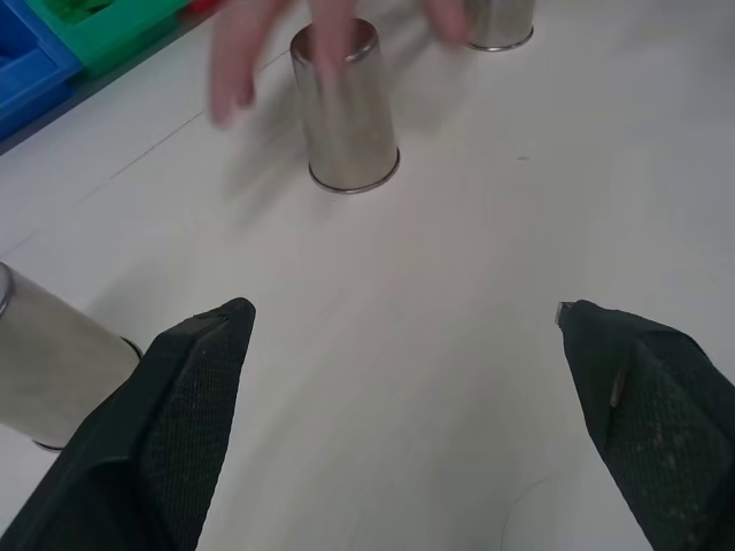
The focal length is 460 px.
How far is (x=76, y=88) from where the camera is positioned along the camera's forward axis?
38.2 cm

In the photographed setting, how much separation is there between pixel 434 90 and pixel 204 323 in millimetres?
300

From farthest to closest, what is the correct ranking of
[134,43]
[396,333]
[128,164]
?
[134,43]
[128,164]
[396,333]

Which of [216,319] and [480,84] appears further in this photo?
[480,84]

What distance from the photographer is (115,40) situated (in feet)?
1.203

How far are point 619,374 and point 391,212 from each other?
0.206 meters

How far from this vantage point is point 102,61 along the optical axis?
1.247 feet

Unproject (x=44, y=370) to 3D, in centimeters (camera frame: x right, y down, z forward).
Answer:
(-13.3, 3.8, 18.5)

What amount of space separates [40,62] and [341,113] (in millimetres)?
262

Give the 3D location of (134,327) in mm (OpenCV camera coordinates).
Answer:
(-126, 27, 246)

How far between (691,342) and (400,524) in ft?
0.477

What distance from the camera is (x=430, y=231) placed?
10.30 inches

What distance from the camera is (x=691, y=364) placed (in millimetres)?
66

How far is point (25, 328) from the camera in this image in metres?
0.174

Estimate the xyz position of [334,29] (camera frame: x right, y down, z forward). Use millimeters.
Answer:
(-15, -117, 211)

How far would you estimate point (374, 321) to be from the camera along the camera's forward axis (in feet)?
0.760

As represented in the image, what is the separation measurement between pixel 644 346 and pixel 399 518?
0.471ft

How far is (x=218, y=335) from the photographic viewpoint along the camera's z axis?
8.2cm

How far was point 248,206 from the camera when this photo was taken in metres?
0.288

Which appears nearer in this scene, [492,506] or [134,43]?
[492,506]

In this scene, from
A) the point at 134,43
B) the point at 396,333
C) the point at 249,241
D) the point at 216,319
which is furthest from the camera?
the point at 134,43

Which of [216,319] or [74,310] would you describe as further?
[74,310]

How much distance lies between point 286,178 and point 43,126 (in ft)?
0.733
